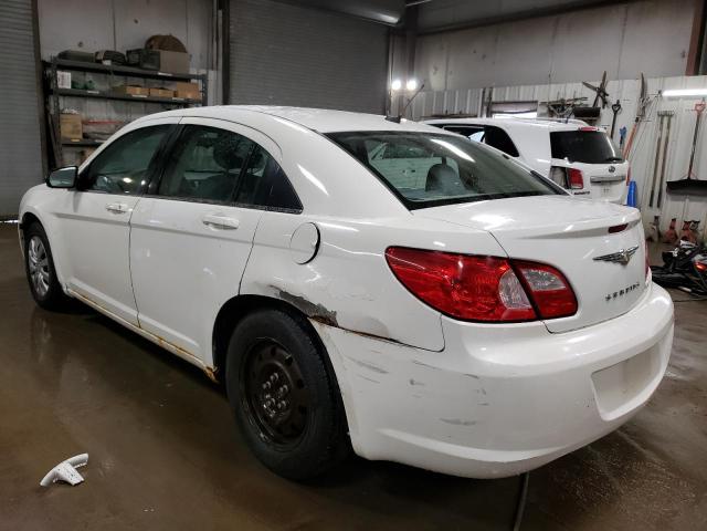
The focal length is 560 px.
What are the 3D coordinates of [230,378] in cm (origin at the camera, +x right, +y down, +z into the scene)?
(-50, 46, 225)

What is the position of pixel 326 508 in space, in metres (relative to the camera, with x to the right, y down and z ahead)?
(-0.10, 0.86, 1.97)

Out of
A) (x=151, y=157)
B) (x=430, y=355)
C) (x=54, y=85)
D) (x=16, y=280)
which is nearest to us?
(x=430, y=355)

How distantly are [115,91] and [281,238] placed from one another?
8039mm

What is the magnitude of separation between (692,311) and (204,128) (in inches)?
172

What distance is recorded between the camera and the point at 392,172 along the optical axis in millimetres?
2104

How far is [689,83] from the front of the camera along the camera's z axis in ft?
27.8

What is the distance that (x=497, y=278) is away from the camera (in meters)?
1.58

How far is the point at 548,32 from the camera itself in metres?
10.6

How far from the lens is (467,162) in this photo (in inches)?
95.8

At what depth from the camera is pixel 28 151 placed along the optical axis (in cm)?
866

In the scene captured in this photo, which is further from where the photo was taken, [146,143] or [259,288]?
[146,143]

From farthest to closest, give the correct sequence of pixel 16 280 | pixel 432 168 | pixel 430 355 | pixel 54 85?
1. pixel 54 85
2. pixel 16 280
3. pixel 432 168
4. pixel 430 355

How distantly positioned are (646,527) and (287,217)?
166 cm

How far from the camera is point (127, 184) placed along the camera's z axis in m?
2.93

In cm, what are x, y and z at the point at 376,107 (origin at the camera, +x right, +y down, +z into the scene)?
(53, -368, 1298)

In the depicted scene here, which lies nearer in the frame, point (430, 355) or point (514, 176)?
point (430, 355)

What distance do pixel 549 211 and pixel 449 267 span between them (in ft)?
1.78

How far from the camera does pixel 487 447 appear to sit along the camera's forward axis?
1580 mm

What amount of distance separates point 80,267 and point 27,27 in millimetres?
6961

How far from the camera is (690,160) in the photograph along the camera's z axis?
862 centimetres

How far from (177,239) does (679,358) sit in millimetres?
3243

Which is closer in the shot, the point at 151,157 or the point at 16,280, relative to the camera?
the point at 151,157
